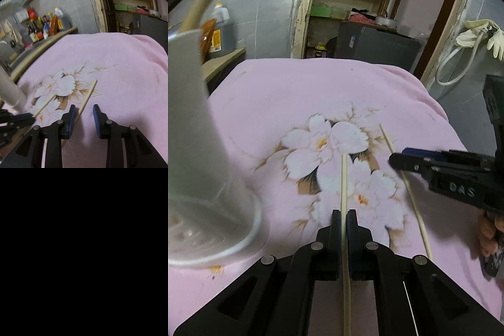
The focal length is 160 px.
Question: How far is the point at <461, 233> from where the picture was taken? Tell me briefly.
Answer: Somewhere near 0.134 m.

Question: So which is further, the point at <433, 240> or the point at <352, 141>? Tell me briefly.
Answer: the point at <352, 141>

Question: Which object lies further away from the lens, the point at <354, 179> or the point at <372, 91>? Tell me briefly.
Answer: That's the point at <372, 91>.

